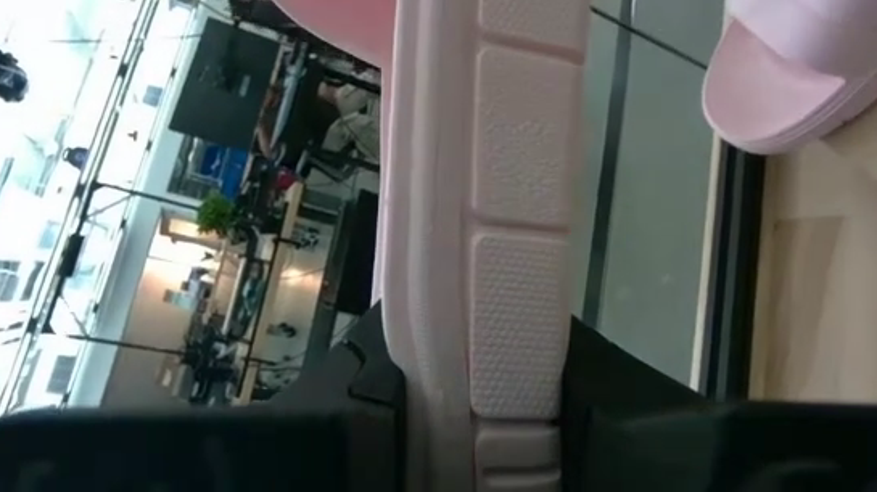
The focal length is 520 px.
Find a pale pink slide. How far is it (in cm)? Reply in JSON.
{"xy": [816, 50], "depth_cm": 25.6}
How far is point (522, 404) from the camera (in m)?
0.067
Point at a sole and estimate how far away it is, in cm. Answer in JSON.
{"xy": [485, 153], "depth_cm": 6.7}
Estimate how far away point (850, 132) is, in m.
0.275
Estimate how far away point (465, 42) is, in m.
0.067
